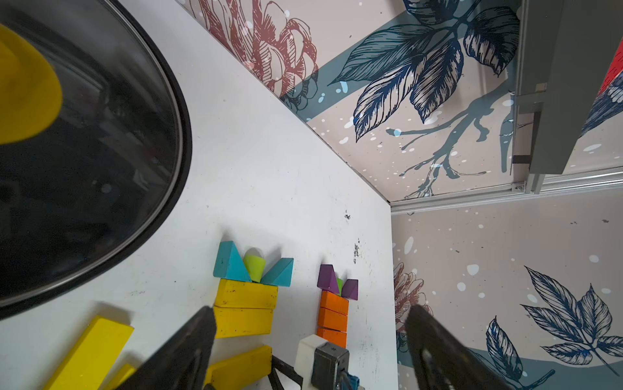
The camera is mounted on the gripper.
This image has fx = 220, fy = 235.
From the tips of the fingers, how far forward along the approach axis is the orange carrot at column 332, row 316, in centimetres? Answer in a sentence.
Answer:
In the gripper's forward direction, the gap from the tips to the orange carrot at column 332, row 316 measures 21.8 centimetres.
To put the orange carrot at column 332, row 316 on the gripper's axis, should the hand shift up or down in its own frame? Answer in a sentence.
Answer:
In the tool frame, pointing straight at the orange carrot at column 332, row 316 requires the gripper to move down.
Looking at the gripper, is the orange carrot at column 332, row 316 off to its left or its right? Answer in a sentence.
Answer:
The side of the gripper that the orange carrot at column 332, row 316 is on is the right.
